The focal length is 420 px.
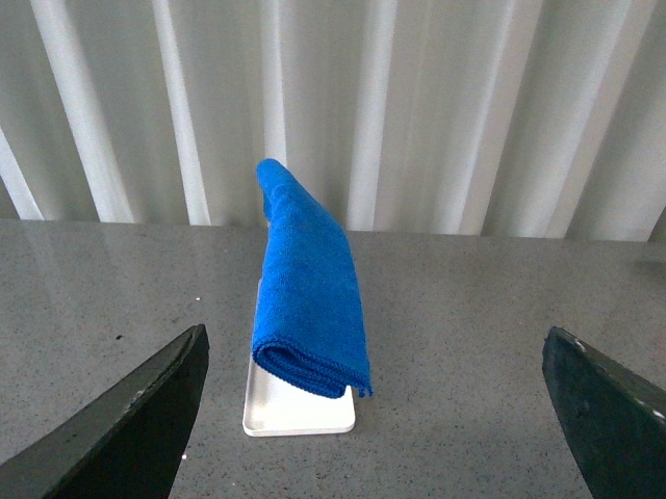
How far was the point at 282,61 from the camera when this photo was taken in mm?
570

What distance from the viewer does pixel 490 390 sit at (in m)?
0.436

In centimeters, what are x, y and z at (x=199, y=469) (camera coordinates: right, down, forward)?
(-11.4, 18.1, 35.0)

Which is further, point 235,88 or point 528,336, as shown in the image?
point 235,88

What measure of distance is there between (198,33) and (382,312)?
1.480ft

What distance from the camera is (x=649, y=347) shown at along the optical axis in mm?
510

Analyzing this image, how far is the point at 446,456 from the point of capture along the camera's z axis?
0.368 meters

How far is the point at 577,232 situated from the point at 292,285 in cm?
70.4

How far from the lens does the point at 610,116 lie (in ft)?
2.055

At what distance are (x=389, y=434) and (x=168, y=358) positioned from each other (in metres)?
0.347

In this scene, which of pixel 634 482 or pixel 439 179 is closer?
pixel 634 482

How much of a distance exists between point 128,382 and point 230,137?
0.646 metres

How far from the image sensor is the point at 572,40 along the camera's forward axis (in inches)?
23.11

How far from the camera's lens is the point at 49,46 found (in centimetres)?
56.1

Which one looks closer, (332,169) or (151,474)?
(151,474)

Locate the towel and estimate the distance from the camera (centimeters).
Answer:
(310,282), 32.1 centimeters

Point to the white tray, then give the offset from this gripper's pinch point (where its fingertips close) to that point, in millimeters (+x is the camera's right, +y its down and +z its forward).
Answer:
(303, 419), offset (-37, 134, 293)

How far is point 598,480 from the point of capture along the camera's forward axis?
0.267 ft

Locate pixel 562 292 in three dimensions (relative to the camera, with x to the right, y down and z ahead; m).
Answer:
(0.335, 0.053, 0.603)
